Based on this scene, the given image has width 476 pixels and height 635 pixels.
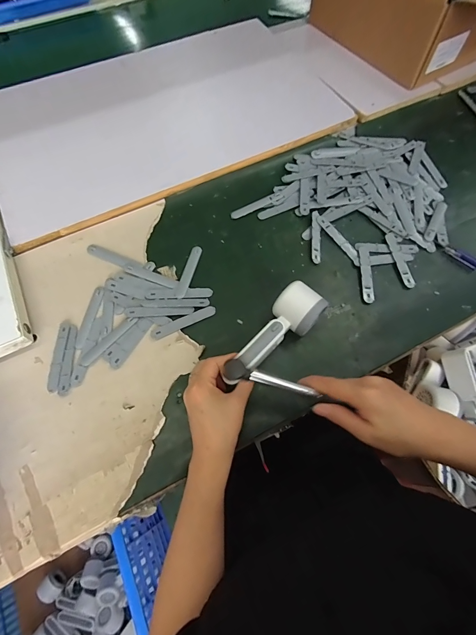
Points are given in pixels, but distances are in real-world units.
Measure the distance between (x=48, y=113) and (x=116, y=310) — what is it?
49.7 cm

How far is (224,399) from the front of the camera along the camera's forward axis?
34.9 cm

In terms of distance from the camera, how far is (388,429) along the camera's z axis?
293mm

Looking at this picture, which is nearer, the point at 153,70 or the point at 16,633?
the point at 153,70

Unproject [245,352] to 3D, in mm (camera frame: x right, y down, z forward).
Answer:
(9, 42, 378)

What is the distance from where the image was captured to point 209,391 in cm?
34.5

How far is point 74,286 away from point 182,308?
0.564 feet

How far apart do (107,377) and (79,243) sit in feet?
0.755

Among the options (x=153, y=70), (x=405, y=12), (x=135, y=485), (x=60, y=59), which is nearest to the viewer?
(x=135, y=485)

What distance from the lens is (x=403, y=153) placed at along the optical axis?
1.883ft

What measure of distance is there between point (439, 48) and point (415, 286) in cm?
45.0

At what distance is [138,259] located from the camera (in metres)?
0.483

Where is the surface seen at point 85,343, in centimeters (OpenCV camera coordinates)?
(-21.0, 3.7, 42.8)

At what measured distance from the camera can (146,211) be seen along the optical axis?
518 mm

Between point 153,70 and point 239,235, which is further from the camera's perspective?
point 153,70

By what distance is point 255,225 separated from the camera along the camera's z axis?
0.512m

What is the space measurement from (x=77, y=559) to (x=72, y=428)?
0.799 metres

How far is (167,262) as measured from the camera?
1.590ft

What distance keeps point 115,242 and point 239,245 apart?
19.9 centimetres

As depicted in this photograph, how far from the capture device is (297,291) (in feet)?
1.361

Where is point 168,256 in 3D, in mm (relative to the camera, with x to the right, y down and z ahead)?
(-110, -95, 489)

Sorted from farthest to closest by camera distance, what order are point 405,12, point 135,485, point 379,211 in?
1. point 405,12
2. point 379,211
3. point 135,485
